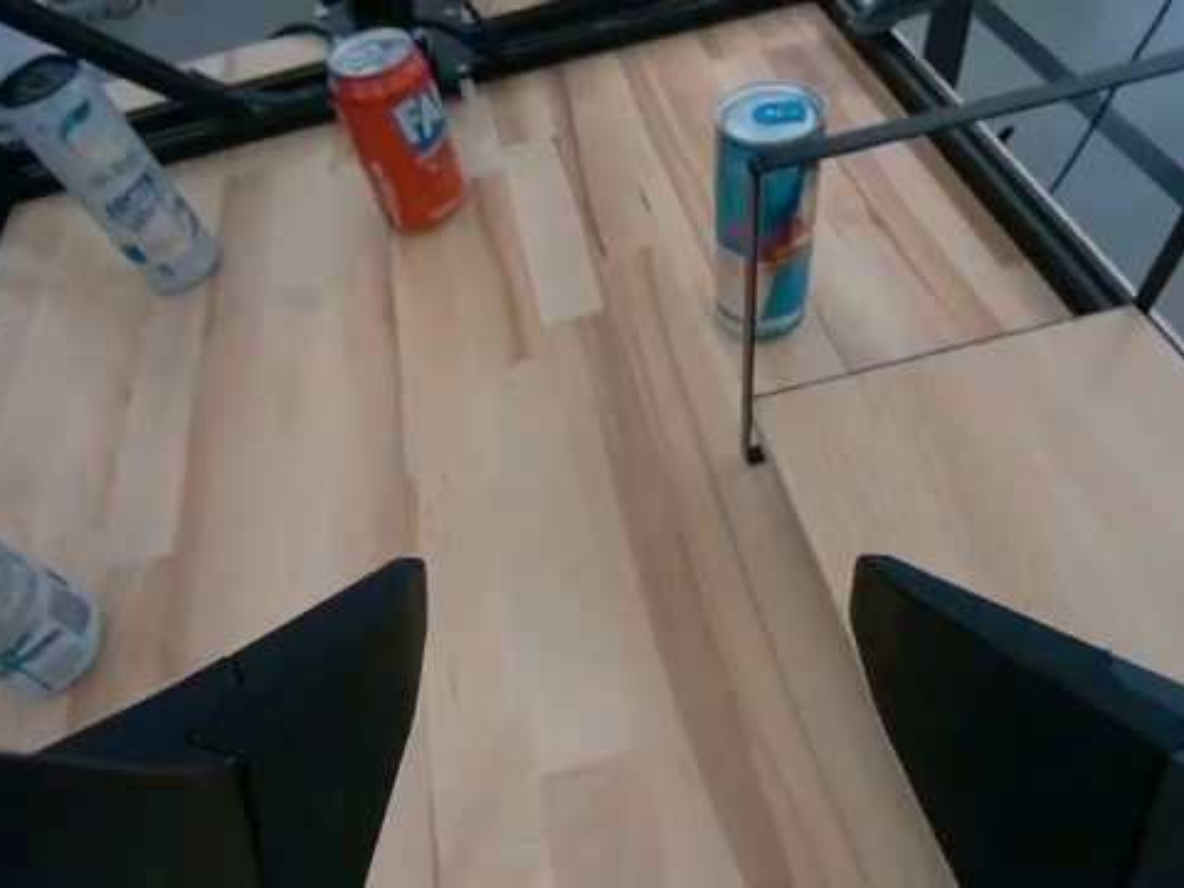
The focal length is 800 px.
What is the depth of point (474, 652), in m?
0.388
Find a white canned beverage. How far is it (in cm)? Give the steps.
Location: (62, 112)
Endpoints: (80, 198), (143, 147)
Apparent span = sqrt((143 - 80)**2 + (198 - 147)**2) = 81 px
Real span ~ 5.2 cm
Distance from the camera = focal length * real span / apparent span = 800 * 5.2 / 81 = 51.4 cm
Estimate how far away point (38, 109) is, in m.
0.466
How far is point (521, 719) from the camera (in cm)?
36.6
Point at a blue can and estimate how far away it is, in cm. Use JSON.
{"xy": [768, 112], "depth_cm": 38.2}
